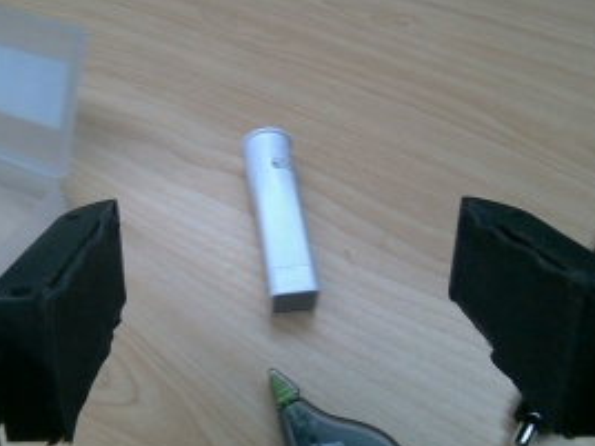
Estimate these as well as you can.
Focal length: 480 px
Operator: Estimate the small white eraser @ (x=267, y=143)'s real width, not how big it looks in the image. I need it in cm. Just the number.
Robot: 1.9
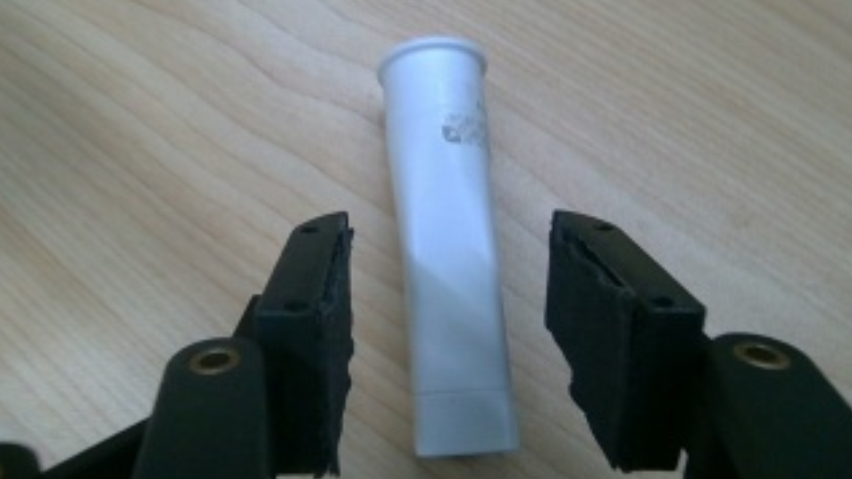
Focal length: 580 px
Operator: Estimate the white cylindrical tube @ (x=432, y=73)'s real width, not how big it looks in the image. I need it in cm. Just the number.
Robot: 1.9
